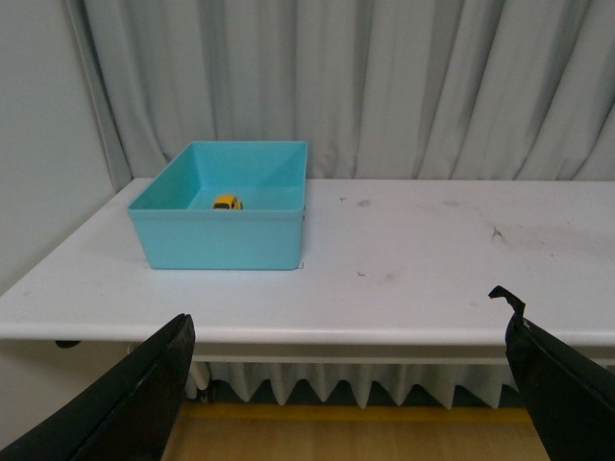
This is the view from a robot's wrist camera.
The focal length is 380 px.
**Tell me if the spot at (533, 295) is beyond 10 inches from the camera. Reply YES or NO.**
YES.

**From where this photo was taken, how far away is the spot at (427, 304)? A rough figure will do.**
Close to 50 centimetres.

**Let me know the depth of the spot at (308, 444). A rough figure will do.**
That's 92 centimetres.

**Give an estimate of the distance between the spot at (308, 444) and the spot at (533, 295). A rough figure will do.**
It comes to 66 centimetres.

